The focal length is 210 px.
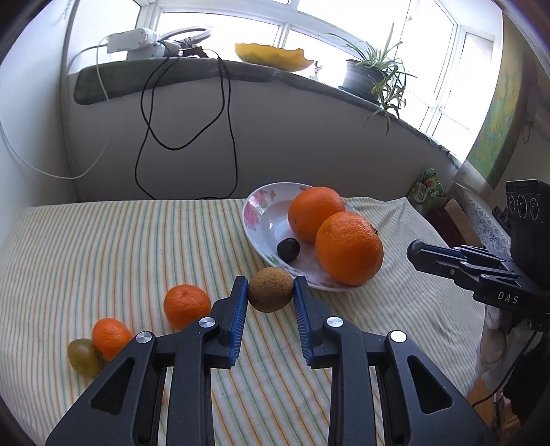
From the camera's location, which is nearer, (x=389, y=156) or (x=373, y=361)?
(x=373, y=361)

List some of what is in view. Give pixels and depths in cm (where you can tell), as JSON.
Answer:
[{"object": "green fruit", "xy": [81, 355]}, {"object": "striped cloth", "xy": [138, 247], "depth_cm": 19.6}, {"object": "round brown fruit", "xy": [271, 289], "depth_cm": 10.8}, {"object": "flowered plate", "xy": [256, 209], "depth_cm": 25.4}]

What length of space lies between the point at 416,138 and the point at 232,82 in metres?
0.649

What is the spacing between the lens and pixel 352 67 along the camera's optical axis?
1.476 feet

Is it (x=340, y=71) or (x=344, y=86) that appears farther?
(x=340, y=71)

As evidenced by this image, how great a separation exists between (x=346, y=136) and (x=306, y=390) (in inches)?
22.28

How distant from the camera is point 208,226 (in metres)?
0.248

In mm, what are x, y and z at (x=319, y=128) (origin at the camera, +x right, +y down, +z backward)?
(120, -248, -472)

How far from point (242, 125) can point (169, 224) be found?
0.948ft

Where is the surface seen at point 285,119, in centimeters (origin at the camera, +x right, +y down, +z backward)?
(3.3, -24.6, -43.3)

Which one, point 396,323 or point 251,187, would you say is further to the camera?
point 251,187

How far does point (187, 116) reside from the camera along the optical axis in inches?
13.98

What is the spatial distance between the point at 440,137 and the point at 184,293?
7.868ft

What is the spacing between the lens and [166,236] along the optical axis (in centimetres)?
21.8

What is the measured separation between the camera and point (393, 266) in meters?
0.277

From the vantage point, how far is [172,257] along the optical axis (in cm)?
20.3

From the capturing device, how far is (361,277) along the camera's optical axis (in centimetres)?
17.5

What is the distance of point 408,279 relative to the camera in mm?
261
